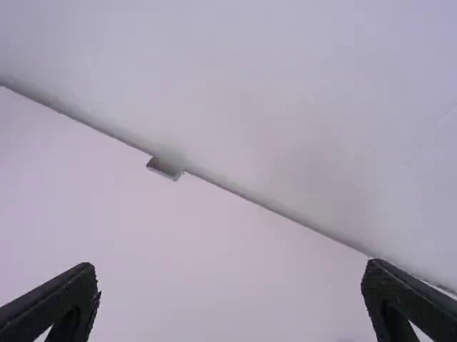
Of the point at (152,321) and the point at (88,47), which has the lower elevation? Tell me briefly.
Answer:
The point at (152,321) is lower.
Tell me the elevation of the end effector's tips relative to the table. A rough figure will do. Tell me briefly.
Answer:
The drop is 32 cm.
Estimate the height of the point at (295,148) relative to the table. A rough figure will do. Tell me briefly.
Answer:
Its height is 14 cm.
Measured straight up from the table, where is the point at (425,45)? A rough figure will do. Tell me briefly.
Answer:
Its height is 33 cm.
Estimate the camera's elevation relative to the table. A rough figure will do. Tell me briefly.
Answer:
The camera is at 41 cm.
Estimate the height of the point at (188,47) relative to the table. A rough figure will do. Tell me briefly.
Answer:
Its height is 22 cm.
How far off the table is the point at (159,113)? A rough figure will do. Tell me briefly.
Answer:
Its height is 8 cm.
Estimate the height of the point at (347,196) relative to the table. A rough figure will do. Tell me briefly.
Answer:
It's 9 cm up.
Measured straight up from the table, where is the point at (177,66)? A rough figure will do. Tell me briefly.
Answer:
Its height is 18 cm.
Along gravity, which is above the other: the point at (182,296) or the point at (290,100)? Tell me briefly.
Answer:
It's the point at (290,100).
